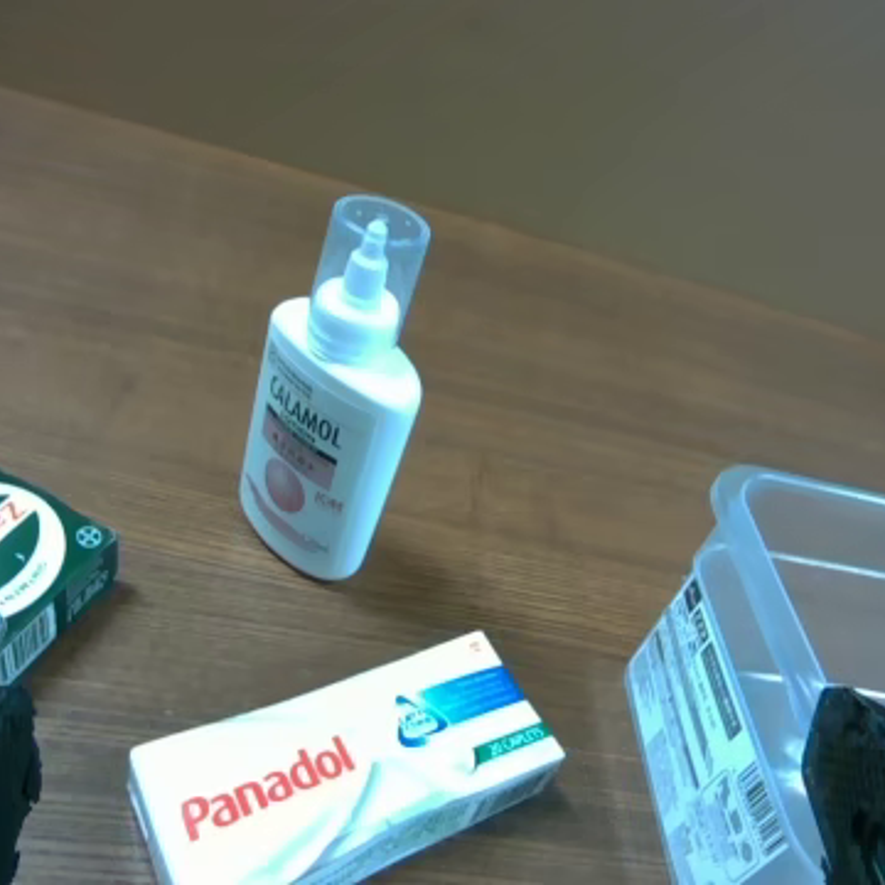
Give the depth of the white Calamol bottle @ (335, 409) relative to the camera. 0.253 m
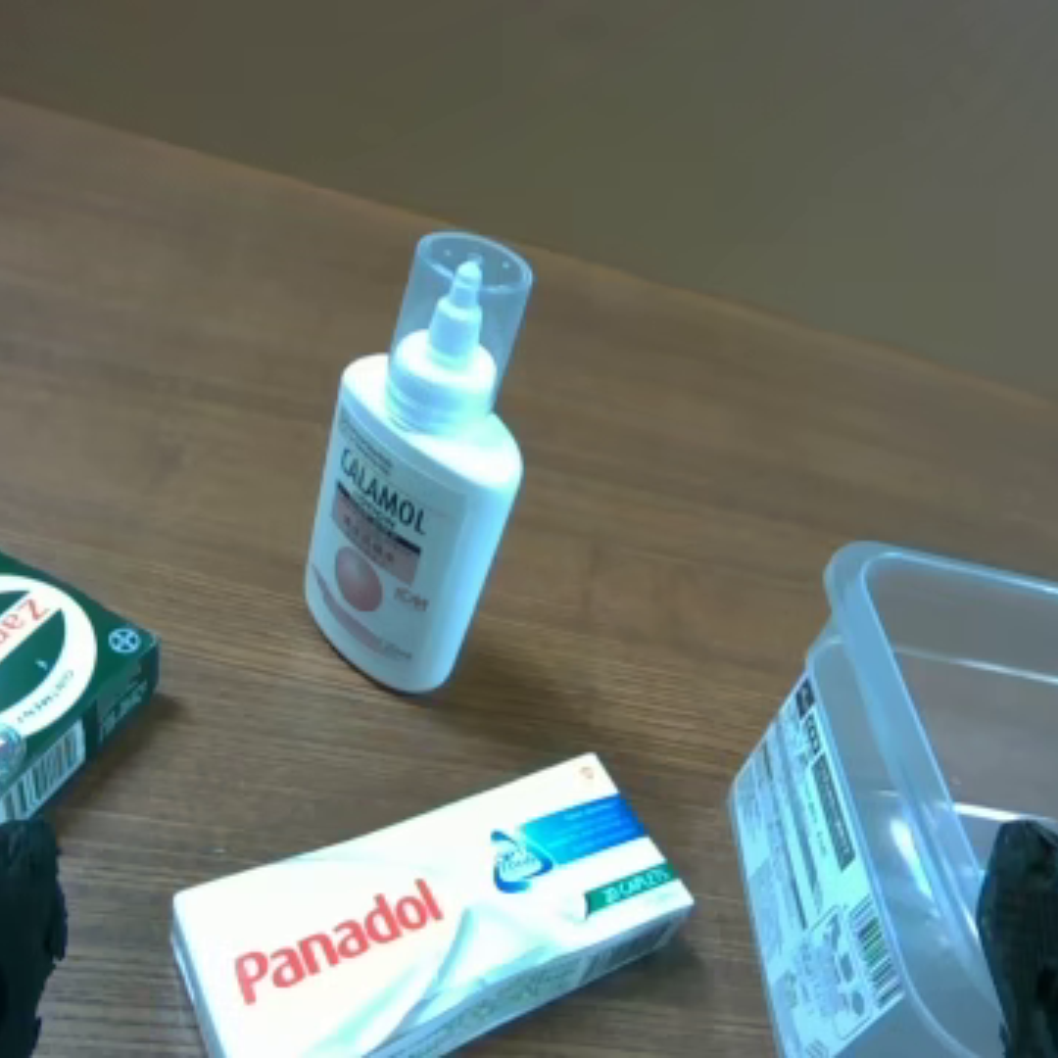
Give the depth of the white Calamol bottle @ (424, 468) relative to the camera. 0.249 m
